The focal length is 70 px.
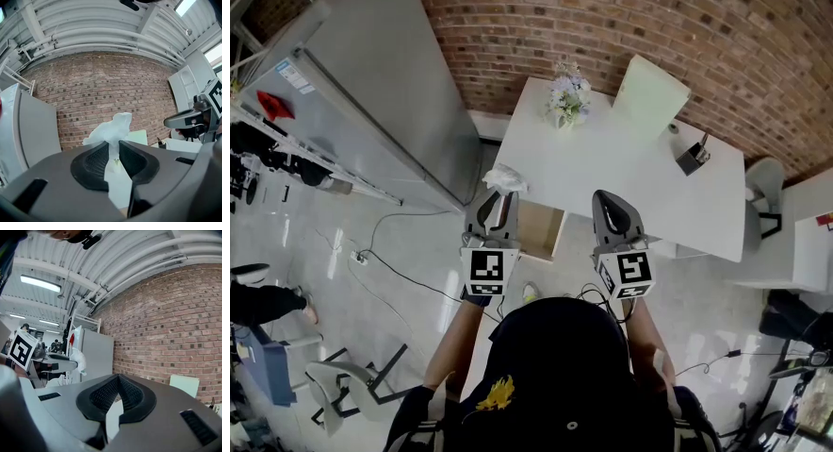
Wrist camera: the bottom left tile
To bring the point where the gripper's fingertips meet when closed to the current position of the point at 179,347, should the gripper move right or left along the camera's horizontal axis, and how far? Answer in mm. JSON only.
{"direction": "right", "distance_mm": 633}

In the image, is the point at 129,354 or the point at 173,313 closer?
the point at 173,313

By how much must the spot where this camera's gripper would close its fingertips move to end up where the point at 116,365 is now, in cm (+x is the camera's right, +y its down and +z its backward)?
(7.2, 34.2, -90.7)

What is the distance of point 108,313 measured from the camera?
1.412 metres

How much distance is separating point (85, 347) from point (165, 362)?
87.2 cm

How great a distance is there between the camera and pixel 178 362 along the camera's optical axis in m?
0.408

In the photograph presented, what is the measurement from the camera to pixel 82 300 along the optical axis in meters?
1.624

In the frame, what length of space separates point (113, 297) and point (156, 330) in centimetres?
129.1

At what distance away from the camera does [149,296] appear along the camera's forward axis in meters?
0.717

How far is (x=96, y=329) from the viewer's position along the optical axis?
1679 millimetres

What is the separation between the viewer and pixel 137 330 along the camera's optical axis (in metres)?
0.819

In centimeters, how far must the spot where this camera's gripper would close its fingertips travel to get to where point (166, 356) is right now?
68.3

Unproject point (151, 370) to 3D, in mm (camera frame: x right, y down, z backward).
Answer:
(437, 331, -606)

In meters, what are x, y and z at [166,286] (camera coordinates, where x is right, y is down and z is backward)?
(0.704, -0.742, -0.528)

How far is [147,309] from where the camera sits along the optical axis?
29.02 inches

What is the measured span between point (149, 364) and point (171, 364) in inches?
9.19

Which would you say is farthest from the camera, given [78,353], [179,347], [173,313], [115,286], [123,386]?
[115,286]

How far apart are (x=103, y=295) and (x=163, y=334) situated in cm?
141.0

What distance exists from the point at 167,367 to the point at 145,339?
0.402 m

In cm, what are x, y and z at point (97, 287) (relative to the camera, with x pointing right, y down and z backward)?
(-30.1, -108.2, -112.0)

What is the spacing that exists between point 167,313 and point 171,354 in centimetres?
46.3

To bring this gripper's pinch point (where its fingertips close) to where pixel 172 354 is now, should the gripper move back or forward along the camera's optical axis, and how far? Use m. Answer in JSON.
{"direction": "forward", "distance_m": 0.357}

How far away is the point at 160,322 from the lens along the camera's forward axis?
0.588 m

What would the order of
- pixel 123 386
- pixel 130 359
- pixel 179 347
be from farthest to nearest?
pixel 130 359, pixel 179 347, pixel 123 386

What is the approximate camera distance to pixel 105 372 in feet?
2.920

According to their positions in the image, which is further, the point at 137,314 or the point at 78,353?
the point at 137,314
